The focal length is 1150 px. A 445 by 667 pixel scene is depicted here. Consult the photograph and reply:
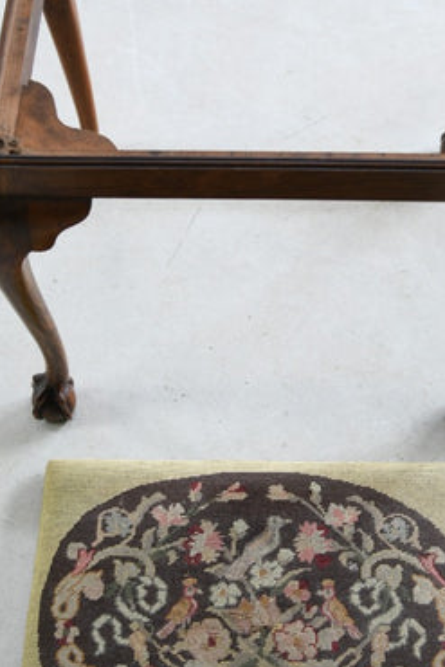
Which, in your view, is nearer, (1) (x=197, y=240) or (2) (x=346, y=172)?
(2) (x=346, y=172)

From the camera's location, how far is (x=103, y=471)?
5.17ft

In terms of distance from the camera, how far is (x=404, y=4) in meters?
2.16

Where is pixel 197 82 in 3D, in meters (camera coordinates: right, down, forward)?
(-0.05, -0.45, 2.04)

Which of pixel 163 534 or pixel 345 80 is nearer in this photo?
pixel 163 534

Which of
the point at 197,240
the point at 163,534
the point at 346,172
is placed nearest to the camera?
the point at 346,172

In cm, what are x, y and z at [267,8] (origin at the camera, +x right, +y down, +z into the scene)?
(9, -62, 215)

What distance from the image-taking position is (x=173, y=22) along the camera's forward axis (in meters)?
2.13

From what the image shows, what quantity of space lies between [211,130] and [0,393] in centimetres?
61

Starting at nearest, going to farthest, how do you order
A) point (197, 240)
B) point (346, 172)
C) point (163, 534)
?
point (346, 172) < point (163, 534) < point (197, 240)

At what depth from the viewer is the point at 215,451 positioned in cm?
162

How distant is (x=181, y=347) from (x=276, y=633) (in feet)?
1.57

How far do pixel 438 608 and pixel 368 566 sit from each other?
0.33 feet

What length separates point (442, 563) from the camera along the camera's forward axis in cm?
149

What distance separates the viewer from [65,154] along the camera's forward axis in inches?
50.1

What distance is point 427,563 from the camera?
1.49m

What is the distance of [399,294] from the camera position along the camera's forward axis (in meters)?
1.78

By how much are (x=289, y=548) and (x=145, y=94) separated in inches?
35.8

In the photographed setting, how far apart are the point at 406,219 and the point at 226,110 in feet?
1.25

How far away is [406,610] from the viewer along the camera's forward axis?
57.2 inches

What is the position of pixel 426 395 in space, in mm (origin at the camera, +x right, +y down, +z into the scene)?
(299, 91, 1676)

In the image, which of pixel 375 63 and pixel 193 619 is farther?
pixel 375 63

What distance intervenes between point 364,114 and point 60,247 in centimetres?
59
